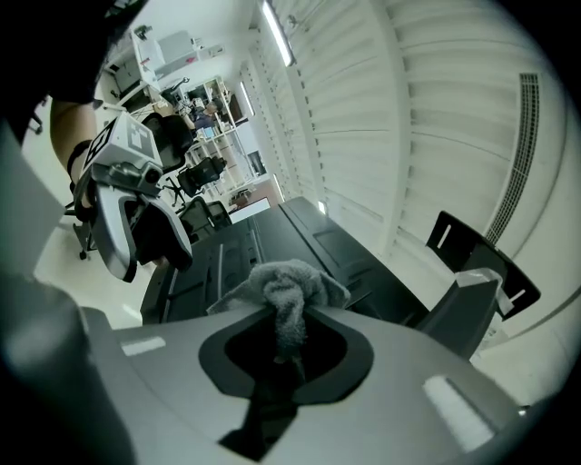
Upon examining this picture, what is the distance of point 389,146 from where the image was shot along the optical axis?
42.24 inches

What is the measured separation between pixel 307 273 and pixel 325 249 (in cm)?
24.4

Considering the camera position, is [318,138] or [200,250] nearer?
[200,250]

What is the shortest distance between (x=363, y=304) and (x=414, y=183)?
147.3cm

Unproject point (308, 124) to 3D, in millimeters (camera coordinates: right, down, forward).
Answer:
(296, -1905, 2051)

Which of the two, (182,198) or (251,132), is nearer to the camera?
(182,198)

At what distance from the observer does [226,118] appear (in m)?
3.633

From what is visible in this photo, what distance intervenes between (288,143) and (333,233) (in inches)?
152.48

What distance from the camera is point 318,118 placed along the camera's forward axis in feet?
6.007

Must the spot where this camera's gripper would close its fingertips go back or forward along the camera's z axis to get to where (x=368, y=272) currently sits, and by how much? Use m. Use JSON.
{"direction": "forward", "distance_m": 0.156}

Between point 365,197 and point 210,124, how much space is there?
4608mm

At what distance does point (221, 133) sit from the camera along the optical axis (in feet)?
12.140

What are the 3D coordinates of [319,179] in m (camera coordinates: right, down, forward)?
(0.570, -1.095, 2.689)

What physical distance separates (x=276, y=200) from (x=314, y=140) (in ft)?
10.786

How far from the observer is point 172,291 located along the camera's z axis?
33.6 centimetres

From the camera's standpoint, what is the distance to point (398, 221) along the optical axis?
1384 millimetres

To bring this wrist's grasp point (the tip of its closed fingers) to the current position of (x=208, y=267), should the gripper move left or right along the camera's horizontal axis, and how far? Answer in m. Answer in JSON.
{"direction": "left", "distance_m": 0.161}

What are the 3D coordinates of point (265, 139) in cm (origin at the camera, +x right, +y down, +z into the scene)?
(-91.9, -329.9, 426.6)

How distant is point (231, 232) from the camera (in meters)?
0.491

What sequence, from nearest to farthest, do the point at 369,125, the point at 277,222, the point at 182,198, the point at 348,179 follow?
the point at 277,222, the point at 369,125, the point at 348,179, the point at 182,198

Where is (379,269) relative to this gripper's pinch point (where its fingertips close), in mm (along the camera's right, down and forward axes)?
(201, 29, 162)

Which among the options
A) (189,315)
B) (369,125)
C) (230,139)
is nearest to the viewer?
(189,315)

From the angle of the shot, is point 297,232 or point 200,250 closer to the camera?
point 297,232

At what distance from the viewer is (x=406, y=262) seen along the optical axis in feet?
4.908

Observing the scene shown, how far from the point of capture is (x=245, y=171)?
465.6cm

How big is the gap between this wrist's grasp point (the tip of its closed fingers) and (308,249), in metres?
0.239

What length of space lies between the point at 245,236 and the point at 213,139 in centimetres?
511.8
